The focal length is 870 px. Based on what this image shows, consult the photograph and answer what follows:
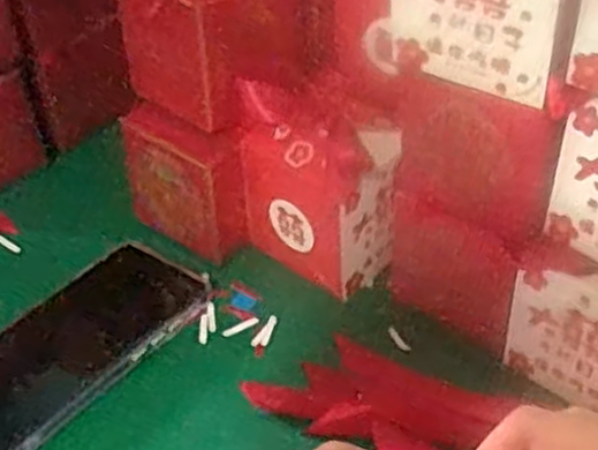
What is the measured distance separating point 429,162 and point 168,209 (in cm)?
18.6

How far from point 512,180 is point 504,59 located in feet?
0.239

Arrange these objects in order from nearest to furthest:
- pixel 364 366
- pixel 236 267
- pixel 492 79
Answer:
pixel 492 79
pixel 364 366
pixel 236 267

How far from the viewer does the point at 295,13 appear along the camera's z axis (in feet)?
1.768

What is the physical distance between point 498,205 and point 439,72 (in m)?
0.083

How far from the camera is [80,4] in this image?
64.1 centimetres

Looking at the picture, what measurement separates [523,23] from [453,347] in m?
0.208

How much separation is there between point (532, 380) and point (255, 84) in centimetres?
24.0

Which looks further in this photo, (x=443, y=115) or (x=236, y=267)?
(x=236, y=267)

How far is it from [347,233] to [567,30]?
18.6 centimetres

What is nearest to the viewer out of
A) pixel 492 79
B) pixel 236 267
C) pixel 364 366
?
pixel 492 79

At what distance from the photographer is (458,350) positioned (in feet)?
1.668

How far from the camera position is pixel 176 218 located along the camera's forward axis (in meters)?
0.573

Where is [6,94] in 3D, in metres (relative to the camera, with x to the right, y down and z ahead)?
(-0.207, -0.092, 0.633)

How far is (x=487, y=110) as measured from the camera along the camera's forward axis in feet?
1.383

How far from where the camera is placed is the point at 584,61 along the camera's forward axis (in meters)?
0.380

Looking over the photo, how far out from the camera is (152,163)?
566 millimetres

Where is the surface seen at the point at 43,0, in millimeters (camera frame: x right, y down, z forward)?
(-175, -153, 613)

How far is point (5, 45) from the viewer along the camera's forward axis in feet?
1.997

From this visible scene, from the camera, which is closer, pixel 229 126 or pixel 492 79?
pixel 492 79

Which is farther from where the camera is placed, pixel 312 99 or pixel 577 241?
pixel 312 99

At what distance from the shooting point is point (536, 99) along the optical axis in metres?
0.398

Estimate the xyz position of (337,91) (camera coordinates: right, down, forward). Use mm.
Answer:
(24, -82, 542)
